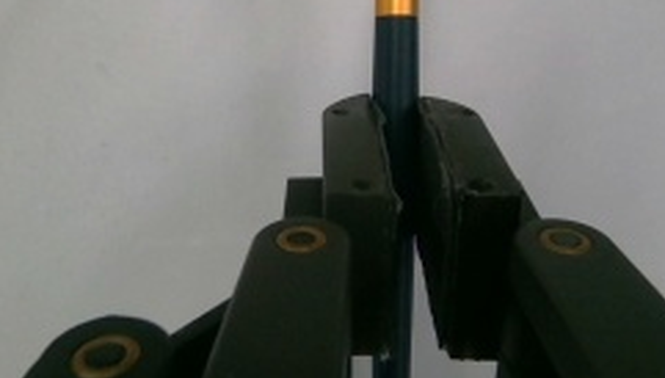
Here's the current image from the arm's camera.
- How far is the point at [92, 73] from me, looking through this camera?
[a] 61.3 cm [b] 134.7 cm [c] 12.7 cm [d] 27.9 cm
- [c]
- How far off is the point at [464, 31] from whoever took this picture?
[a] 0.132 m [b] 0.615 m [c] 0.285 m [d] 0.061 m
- [a]
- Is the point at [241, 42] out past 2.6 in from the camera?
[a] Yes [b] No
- [a]
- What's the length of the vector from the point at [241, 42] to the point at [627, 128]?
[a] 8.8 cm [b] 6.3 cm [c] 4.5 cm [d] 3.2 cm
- [a]
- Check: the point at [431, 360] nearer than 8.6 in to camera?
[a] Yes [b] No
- [a]
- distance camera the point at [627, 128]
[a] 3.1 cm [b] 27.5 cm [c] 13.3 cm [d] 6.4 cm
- [c]
